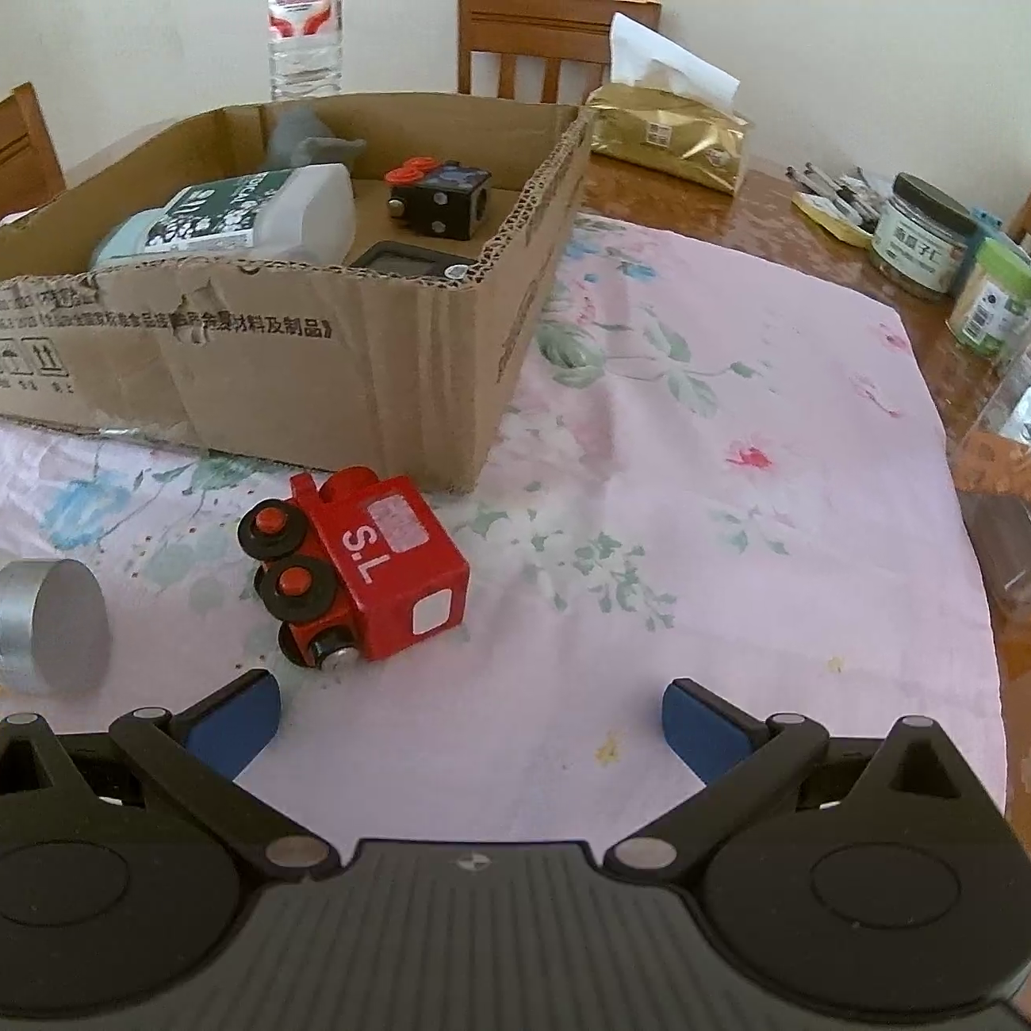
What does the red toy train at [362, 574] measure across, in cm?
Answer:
Close to 5 cm.
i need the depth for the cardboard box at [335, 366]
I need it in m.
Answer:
Maybe 0.15 m.
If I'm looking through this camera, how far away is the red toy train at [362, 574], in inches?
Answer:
6 in, roughly.
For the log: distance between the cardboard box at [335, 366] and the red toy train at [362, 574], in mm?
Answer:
Estimated: 55 mm.
